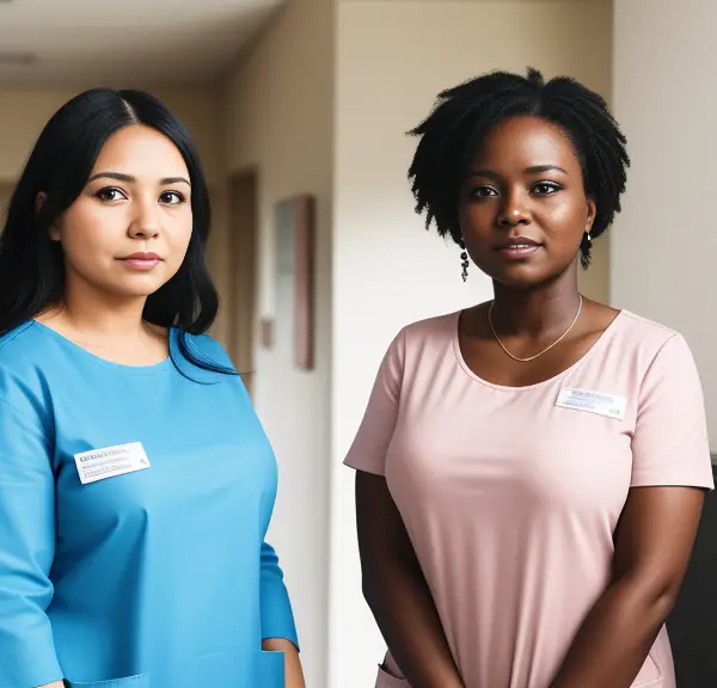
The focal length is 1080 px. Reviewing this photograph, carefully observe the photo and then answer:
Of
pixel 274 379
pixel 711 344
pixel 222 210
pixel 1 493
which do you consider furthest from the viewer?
pixel 222 210

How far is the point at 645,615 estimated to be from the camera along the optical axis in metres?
1.43

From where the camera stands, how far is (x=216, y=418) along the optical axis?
61.6 inches

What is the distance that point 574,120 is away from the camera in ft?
5.00

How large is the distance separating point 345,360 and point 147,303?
2.17 meters

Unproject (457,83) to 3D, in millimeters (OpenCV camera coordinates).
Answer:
(349, -925, 3838)

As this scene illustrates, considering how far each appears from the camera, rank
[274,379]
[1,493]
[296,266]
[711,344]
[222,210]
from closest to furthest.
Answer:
[1,493] < [711,344] < [296,266] < [274,379] < [222,210]

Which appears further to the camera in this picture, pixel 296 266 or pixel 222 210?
pixel 222 210

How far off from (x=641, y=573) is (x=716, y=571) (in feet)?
1.91

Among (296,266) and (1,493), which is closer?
(1,493)

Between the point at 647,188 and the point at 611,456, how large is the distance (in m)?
1.69

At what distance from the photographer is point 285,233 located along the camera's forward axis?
187 inches

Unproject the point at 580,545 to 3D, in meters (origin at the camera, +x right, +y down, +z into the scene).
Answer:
(0.30, 0.27, 1.45)

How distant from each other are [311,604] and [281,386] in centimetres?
120

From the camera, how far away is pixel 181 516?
1.45m

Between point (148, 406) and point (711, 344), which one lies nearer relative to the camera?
point (148, 406)

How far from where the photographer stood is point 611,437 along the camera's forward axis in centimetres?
144

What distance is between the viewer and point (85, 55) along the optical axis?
602 centimetres

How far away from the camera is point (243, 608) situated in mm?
1544

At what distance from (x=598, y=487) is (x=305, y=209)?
298 cm

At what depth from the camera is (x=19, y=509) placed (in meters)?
1.34

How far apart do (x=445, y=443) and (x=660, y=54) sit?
184 centimetres

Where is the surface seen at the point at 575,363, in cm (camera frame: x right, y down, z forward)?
(30, 3, 152)
